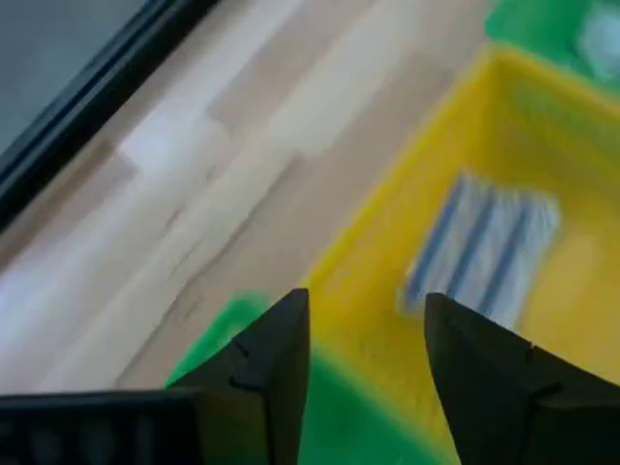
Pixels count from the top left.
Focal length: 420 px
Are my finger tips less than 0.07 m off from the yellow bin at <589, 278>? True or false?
false
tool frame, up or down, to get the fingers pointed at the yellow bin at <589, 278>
down
